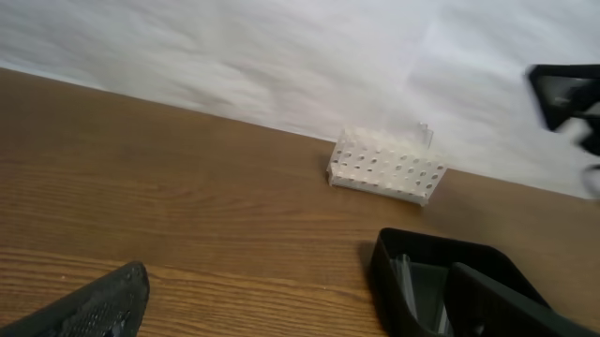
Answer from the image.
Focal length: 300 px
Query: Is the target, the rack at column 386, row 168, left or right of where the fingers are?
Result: right
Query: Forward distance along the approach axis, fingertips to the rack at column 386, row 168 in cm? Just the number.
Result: 39.0
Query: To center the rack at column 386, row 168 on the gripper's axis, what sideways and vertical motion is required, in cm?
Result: 13.0 right and 15.2 down
